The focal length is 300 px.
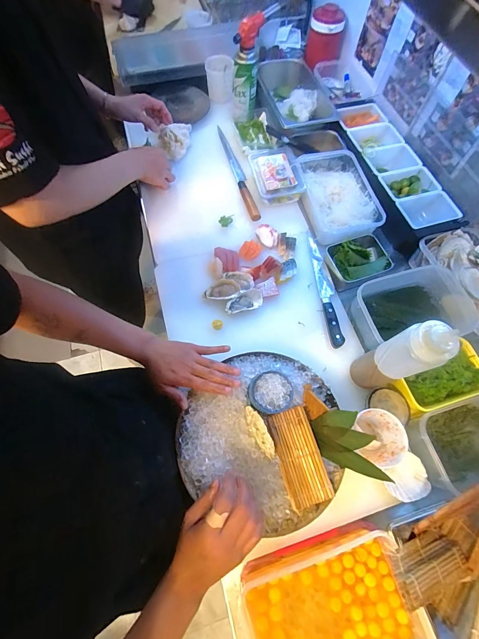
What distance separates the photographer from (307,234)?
749mm

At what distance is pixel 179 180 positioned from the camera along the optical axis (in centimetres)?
84.0

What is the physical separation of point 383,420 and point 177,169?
32.06 inches

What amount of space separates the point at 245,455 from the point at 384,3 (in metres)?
1.177

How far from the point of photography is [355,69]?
94.4 centimetres

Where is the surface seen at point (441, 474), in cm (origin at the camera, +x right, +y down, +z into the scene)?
(34.2, 26.2, 51.1)

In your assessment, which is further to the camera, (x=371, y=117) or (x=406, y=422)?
(x=371, y=117)

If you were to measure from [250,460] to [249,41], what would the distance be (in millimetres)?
972

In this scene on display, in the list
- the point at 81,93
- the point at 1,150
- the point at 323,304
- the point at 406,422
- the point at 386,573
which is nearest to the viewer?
the point at 1,150

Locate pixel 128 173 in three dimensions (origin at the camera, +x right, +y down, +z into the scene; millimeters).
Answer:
(-252, -330, 658)

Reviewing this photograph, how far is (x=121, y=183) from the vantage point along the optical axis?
0.654m

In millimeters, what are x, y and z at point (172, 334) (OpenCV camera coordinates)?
(-143, 31, 634)

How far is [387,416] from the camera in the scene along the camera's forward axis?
51.1cm

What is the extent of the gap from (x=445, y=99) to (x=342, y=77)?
16.84 inches

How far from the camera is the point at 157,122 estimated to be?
82.1cm

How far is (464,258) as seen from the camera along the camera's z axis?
689 millimetres

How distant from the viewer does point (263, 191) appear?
2.495ft

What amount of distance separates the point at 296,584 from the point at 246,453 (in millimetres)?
208

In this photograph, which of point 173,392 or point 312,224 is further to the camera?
point 312,224

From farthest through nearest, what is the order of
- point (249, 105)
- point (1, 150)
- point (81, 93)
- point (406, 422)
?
point (249, 105)
point (81, 93)
point (406, 422)
point (1, 150)

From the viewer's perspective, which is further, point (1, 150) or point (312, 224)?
point (312, 224)

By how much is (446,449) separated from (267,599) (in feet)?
1.340

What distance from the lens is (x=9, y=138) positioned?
39.4 centimetres
